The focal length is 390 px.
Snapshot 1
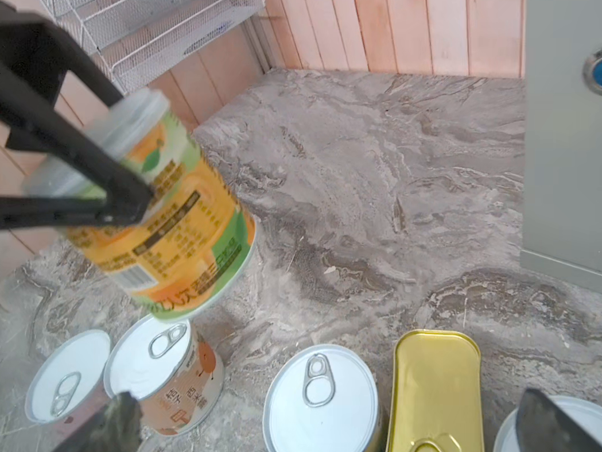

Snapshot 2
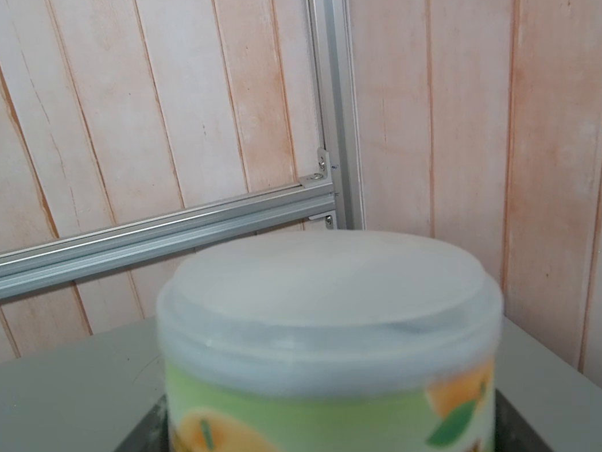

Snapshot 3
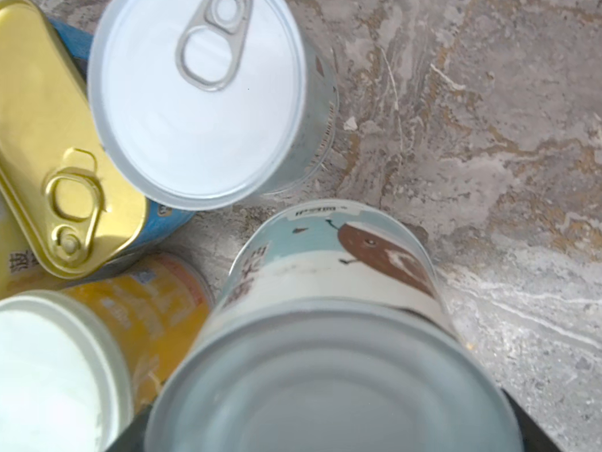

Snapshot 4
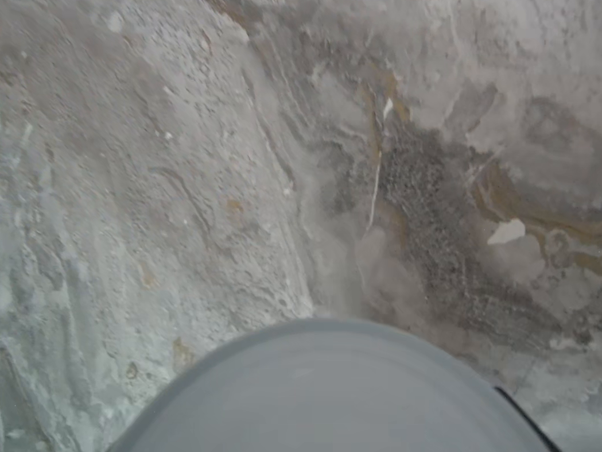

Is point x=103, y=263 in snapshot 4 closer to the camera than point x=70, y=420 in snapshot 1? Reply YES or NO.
YES.

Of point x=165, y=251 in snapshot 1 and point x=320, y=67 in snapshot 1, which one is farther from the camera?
point x=320, y=67 in snapshot 1

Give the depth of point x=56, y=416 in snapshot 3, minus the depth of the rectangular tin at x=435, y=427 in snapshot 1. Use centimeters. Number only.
-9.1

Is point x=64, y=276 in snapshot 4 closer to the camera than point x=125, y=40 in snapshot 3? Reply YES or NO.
NO.

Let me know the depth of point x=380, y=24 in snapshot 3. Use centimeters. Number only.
16.0

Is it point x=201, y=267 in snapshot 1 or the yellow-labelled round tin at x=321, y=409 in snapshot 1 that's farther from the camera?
yellow-labelled round tin at x=321, y=409 in snapshot 1

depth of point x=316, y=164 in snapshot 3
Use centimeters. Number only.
16.9

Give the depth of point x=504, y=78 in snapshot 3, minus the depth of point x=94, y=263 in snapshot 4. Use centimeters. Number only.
-6.8

